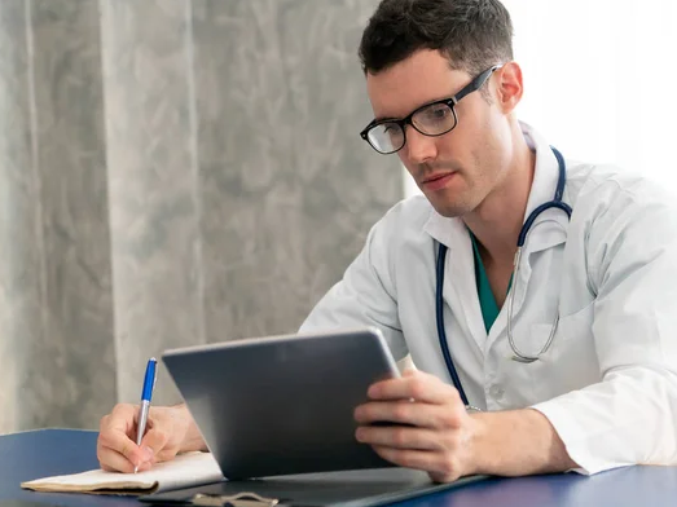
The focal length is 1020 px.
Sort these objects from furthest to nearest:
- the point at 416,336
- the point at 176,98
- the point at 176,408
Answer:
the point at 176,98, the point at 416,336, the point at 176,408

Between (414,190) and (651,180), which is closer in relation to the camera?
(651,180)

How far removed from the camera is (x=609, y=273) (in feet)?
4.84

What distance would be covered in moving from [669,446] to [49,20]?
2.87 metres

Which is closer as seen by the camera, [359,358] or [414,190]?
[359,358]

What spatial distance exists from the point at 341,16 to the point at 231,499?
227cm

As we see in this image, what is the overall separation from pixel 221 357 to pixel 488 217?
77 cm

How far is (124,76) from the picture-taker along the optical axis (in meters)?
3.41

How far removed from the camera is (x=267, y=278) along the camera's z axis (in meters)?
3.35

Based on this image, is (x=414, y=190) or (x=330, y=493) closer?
(x=330, y=493)

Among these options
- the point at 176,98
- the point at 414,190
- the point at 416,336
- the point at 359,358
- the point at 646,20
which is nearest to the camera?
the point at 359,358

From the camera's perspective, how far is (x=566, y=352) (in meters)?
1.54

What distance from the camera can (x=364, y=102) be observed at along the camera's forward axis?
3.02m

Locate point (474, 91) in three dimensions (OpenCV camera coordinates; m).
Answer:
(0.21, -0.25, 1.60)

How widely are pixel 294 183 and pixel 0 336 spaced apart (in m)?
1.16

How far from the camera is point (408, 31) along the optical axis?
1.59 meters

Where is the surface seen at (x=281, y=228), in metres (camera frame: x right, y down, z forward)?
(-0.18, -0.08, 3.30)

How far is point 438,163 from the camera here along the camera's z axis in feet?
5.26

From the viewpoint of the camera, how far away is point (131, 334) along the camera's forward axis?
3426 mm

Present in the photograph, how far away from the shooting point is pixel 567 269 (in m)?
1.56

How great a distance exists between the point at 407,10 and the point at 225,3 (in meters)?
1.93

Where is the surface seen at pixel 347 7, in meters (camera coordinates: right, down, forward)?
(0.03, -0.74, 3.05)

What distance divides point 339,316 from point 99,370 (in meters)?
1.81
